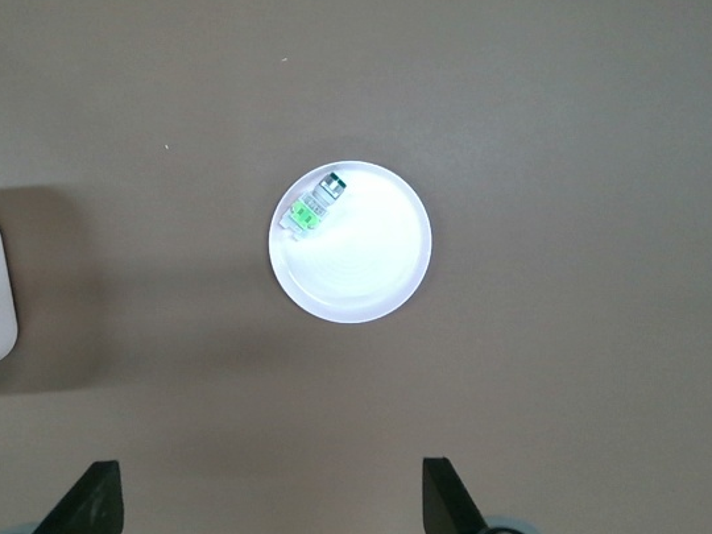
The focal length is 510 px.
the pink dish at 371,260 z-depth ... 59.6 centimeters.
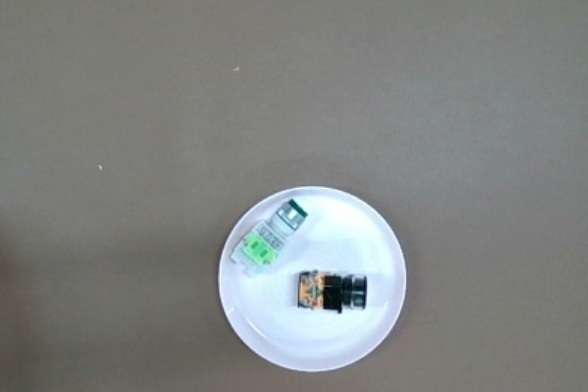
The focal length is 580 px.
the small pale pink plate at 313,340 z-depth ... 59.7 centimeters.
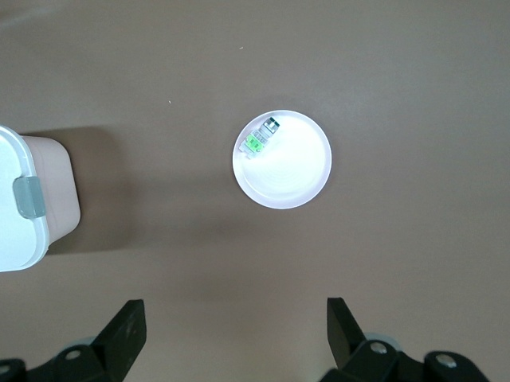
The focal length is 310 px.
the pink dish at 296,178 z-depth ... 59.5 centimeters.
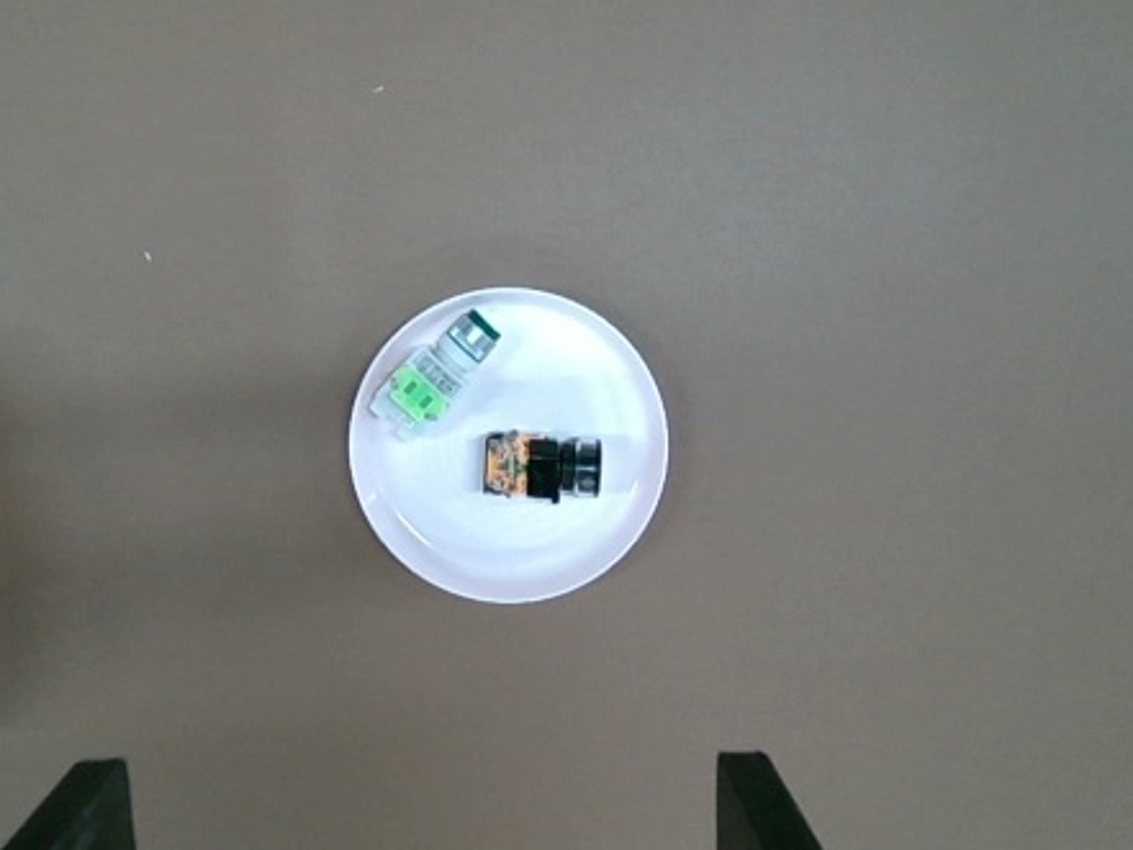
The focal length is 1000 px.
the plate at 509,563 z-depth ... 59.9 centimeters.
